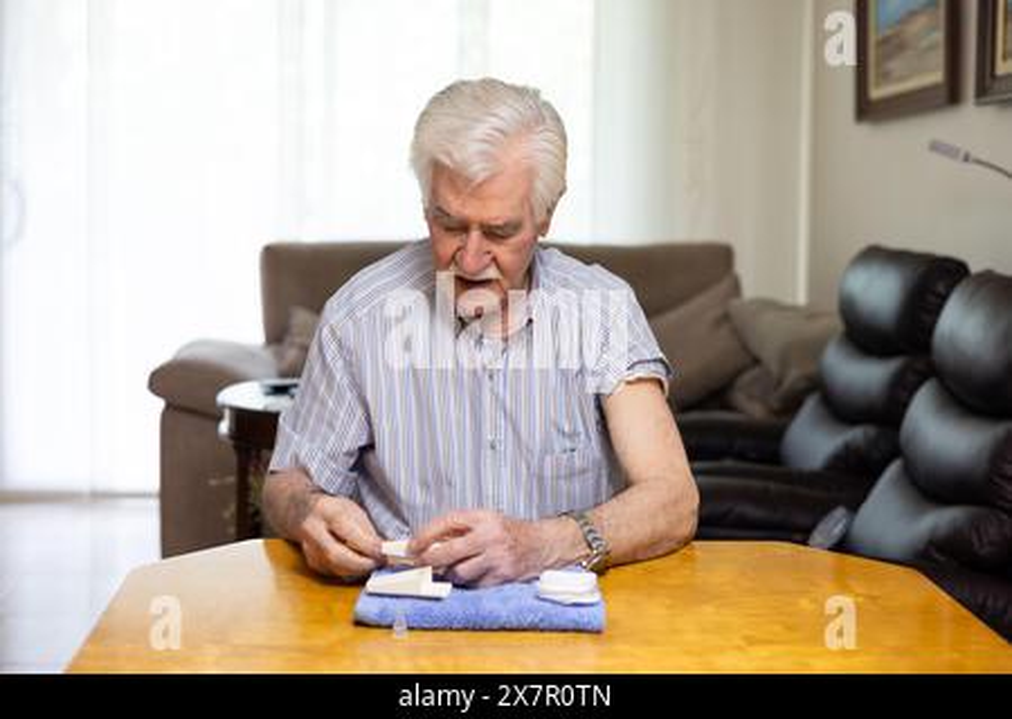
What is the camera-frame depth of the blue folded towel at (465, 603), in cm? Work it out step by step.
Edges: (356, 603), (604, 607)
True span across the view ≈ 22.7 cm
Span in the image = √((604 - 356)² + (607 - 603)²) = 248 px
Focal length ≈ 1730 px
Depth = focal length · true span / span in the image = 1730 · 22.7 / 248 = 158.4 cm
